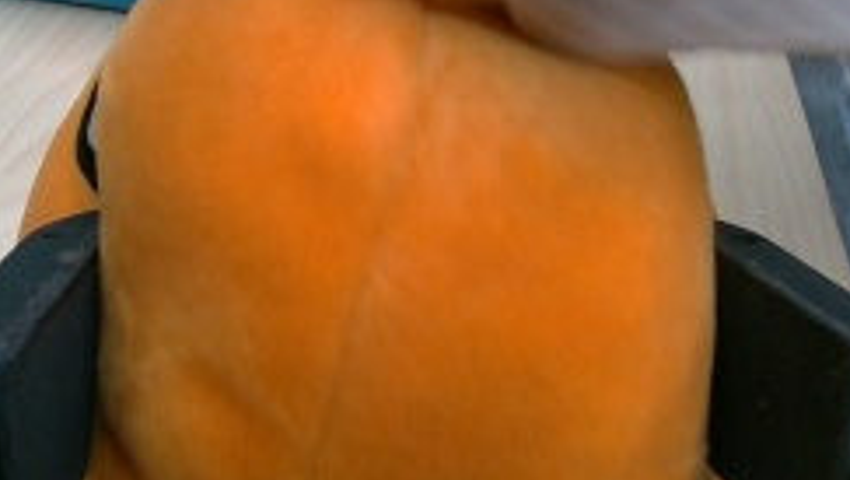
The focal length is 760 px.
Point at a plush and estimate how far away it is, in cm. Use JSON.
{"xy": [397, 197], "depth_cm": 6.6}
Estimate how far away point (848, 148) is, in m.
1.237
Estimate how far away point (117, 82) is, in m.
0.076
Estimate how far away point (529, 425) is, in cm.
6.6
